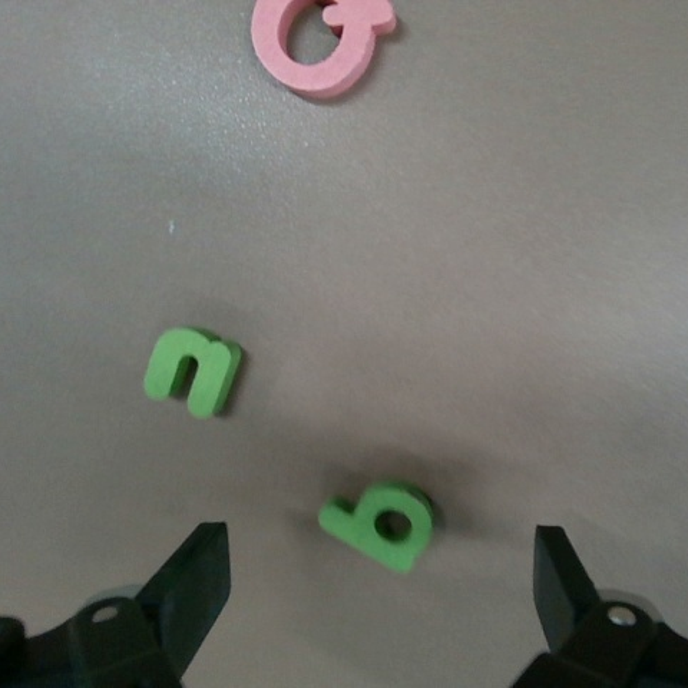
1. Do you need to move left to be aligned with the pink letter at <324, 39>?
yes
2. In the wrist image, what vertical offset does the pink letter at <324, 39> have from the end effector's pointing axis? [centimetres]
15.0 centimetres up
3. How deep is the pink letter at <324, 39> relative to the fingertips, in the gripper's pointing direction? [centimetres]
0.6 centimetres
